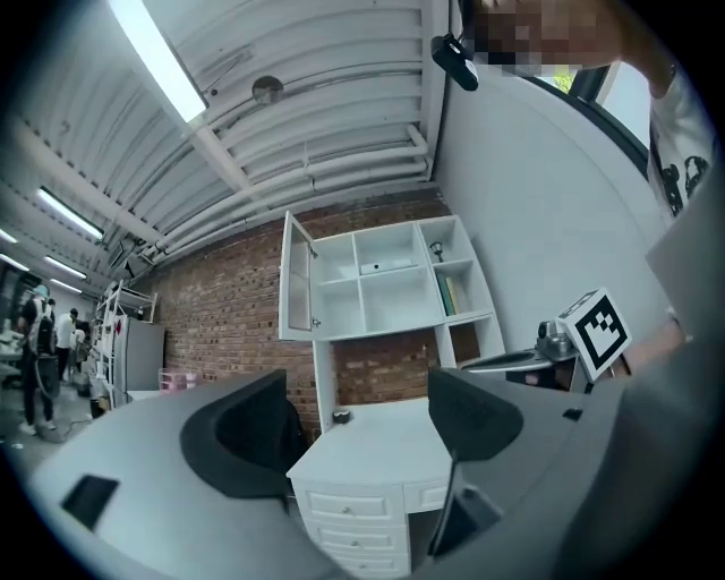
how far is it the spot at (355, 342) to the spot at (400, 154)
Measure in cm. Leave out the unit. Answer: 149
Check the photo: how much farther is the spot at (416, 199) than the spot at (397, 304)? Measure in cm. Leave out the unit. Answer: 37
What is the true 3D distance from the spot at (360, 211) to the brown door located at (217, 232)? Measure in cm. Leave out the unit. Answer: can't see any brown door
